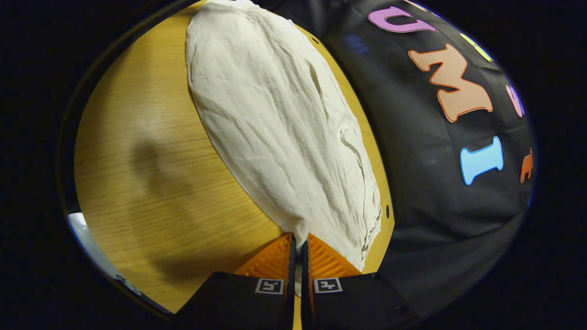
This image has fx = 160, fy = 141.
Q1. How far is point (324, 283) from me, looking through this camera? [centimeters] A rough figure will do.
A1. 6 cm

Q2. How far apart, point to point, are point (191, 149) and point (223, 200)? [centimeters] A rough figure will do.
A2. 5 cm

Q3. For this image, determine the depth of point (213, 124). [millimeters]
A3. 106 mm

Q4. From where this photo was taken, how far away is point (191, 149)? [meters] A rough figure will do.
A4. 0.09 m

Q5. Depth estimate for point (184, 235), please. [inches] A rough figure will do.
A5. 3 in

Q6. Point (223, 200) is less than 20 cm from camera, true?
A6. yes

